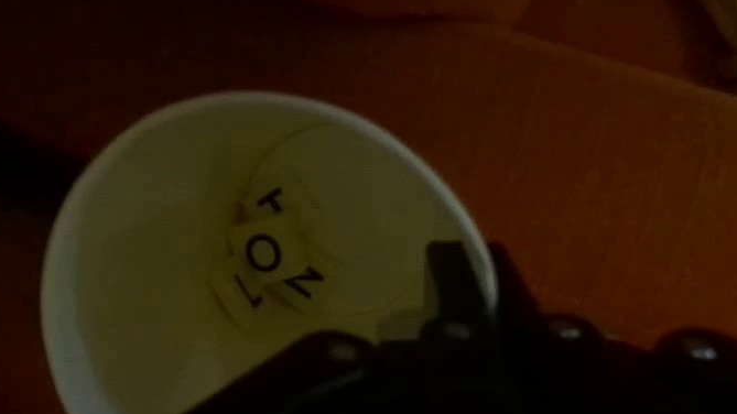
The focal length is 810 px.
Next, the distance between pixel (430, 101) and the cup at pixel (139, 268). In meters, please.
0.111 meters.
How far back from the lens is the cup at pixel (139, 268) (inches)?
7.3 inches.
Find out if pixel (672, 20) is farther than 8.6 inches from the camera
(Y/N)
Y.
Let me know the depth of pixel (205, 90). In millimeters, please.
264 millimeters.
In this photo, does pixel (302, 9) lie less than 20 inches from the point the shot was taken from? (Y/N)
Y.
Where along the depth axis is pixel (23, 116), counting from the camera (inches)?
11.0 inches.
